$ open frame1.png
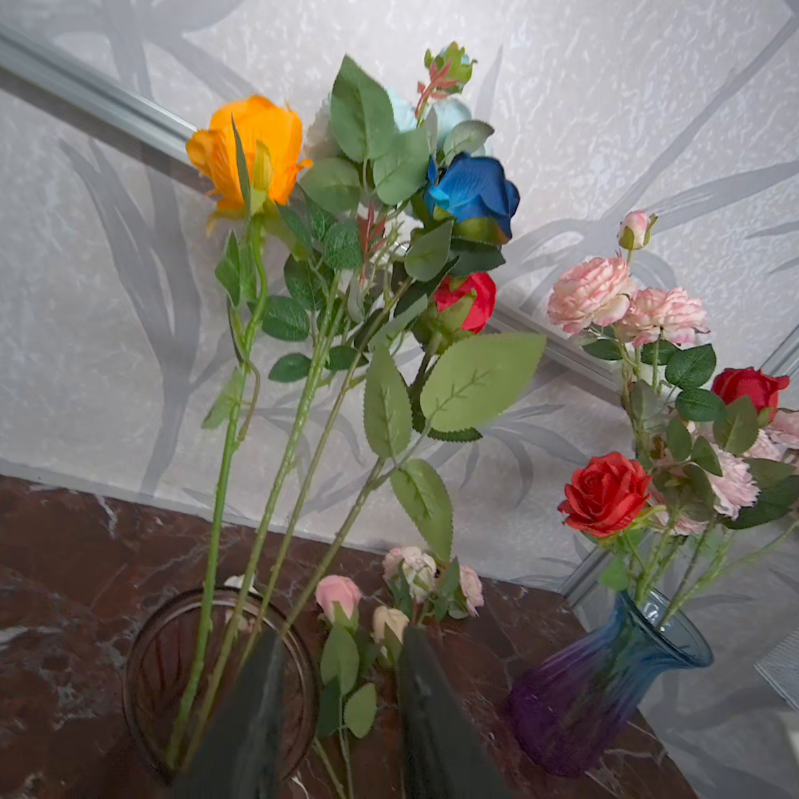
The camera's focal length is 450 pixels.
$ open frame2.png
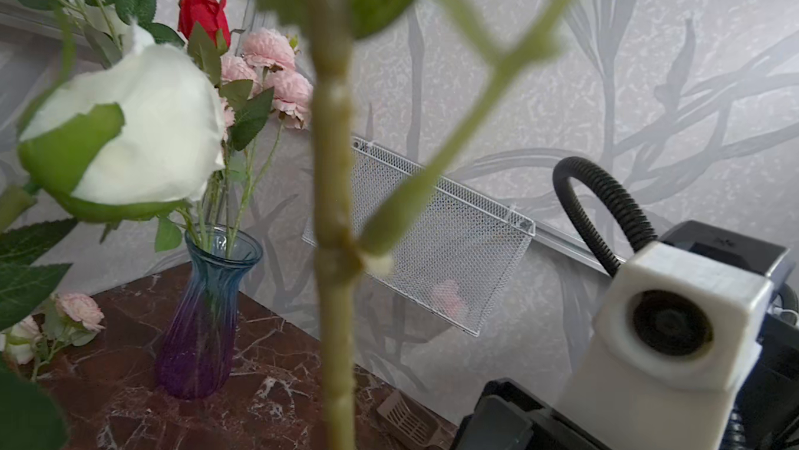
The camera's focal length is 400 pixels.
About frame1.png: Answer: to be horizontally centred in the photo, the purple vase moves left.
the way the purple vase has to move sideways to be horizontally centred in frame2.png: right.
